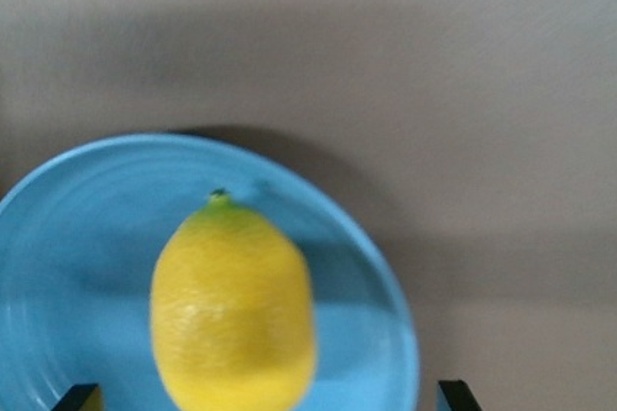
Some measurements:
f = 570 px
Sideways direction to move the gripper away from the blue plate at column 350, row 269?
left
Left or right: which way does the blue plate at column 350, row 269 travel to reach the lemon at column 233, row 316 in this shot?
left
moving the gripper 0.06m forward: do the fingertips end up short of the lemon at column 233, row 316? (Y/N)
N
